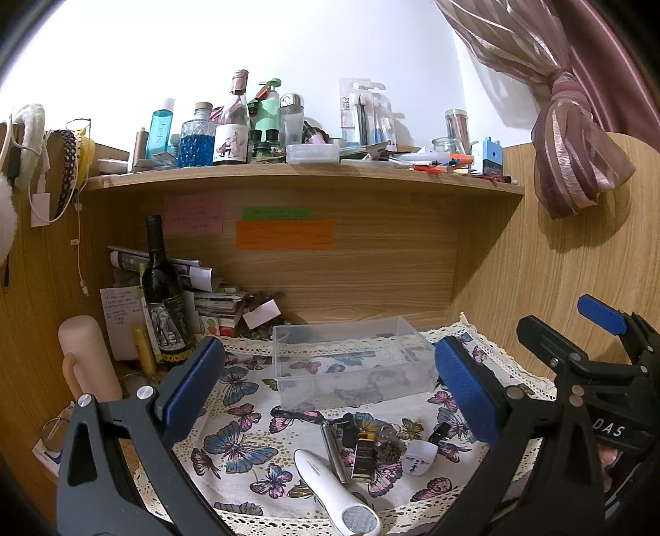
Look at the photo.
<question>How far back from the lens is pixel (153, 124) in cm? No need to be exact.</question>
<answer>33 cm.</answer>
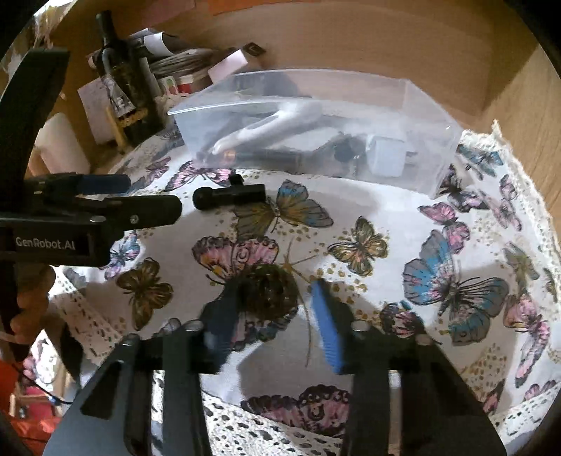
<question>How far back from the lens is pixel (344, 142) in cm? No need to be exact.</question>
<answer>15 cm.</answer>
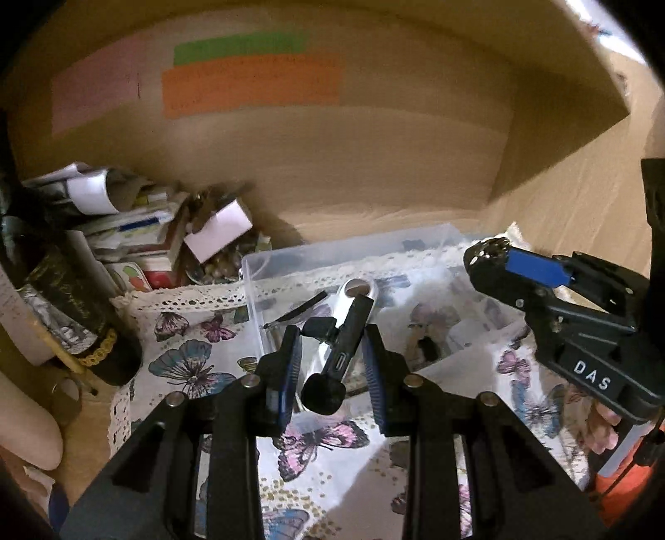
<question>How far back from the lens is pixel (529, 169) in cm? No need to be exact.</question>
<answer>31 cm.</answer>
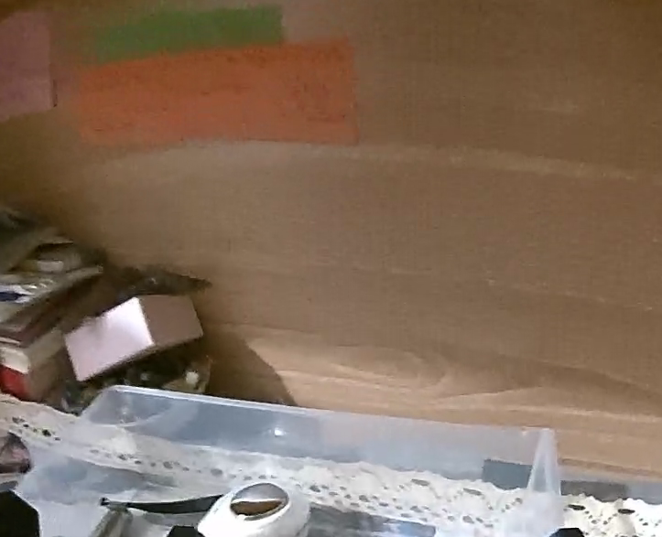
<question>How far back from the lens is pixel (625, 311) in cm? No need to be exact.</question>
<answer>32 cm.</answer>
